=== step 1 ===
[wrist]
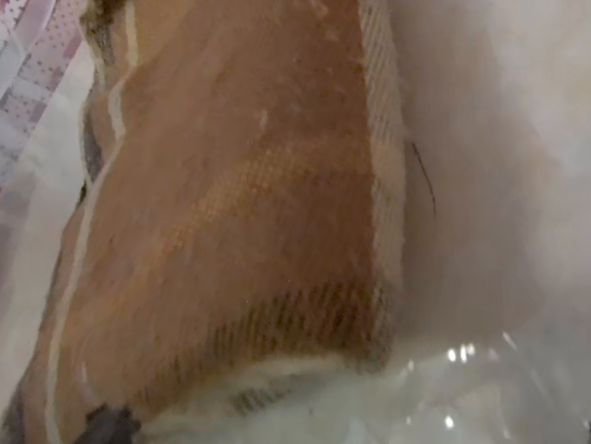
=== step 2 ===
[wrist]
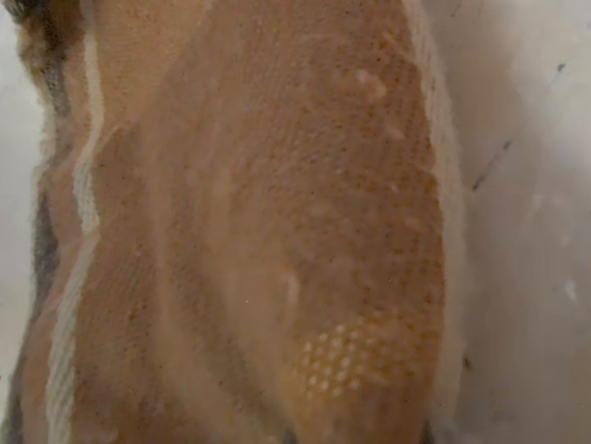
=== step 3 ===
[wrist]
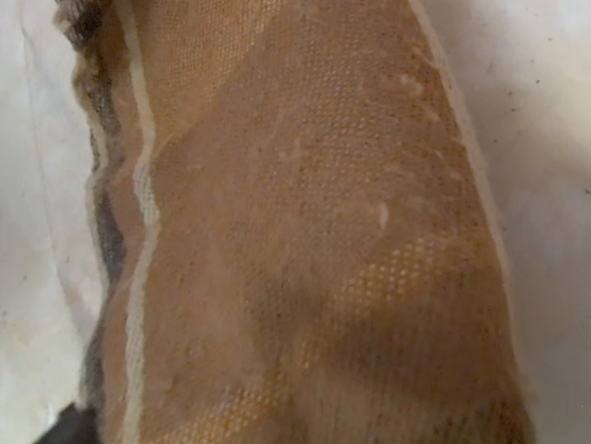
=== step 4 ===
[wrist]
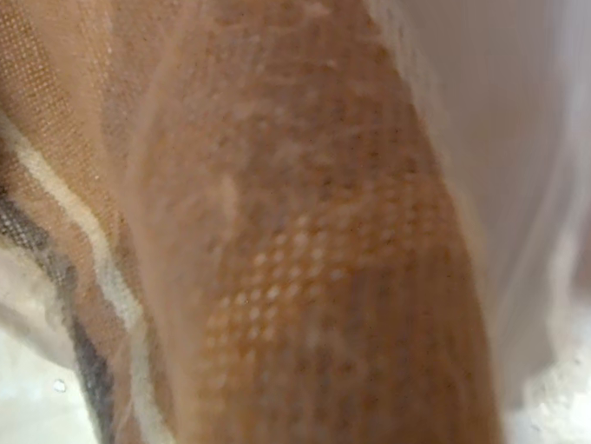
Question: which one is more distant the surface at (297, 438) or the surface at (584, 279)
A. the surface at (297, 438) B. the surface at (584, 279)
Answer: B.

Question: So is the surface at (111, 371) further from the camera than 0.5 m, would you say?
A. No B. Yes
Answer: A.

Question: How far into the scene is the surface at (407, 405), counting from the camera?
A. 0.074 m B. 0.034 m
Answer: A.

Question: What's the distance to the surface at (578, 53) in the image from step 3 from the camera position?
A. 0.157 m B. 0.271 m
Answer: A.

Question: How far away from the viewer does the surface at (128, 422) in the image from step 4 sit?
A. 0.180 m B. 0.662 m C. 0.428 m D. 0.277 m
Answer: A.

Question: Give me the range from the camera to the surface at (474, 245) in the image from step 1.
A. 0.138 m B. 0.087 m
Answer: A.

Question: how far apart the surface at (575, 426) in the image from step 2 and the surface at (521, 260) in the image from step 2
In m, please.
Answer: 0.031 m.

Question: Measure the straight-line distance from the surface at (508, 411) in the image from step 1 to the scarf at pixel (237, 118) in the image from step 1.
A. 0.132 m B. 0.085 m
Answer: B.

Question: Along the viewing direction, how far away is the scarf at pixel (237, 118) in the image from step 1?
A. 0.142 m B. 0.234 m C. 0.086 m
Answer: A.

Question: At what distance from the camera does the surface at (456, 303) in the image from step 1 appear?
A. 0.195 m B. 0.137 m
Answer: B.

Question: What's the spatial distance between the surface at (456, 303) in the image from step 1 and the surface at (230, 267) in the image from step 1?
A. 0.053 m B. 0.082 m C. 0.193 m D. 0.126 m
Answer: A.

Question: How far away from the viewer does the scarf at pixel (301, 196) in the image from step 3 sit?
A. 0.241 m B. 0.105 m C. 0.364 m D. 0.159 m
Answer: D.

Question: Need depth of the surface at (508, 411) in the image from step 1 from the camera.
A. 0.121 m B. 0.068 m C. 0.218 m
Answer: A.

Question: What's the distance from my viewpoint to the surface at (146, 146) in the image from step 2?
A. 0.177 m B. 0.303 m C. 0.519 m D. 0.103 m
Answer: A.

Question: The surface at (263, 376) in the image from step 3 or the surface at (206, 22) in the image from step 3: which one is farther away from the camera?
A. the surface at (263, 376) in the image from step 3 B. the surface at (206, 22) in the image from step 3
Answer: B.

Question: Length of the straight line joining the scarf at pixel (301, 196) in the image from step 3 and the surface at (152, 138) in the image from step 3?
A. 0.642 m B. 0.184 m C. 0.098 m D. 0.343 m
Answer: C.

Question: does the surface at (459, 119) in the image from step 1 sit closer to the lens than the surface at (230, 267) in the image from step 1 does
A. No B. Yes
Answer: A.

